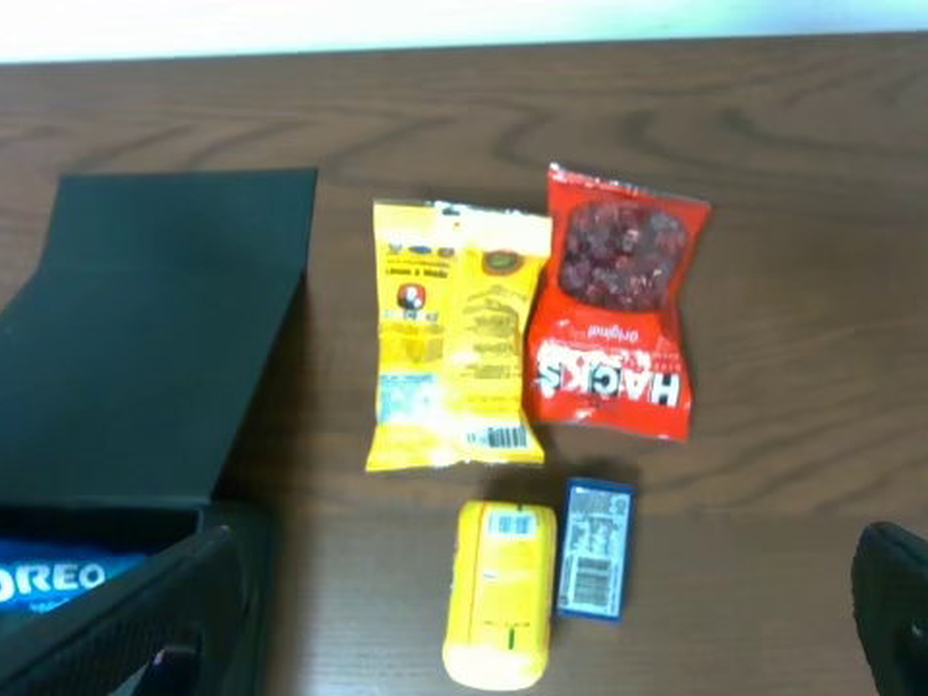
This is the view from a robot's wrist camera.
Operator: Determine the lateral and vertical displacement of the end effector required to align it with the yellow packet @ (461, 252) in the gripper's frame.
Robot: Left by 5.2 cm; down by 4.2 cm
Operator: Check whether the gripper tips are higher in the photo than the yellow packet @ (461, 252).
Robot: No
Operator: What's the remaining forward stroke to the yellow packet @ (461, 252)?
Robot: 31.9 cm
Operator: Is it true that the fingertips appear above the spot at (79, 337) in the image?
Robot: No
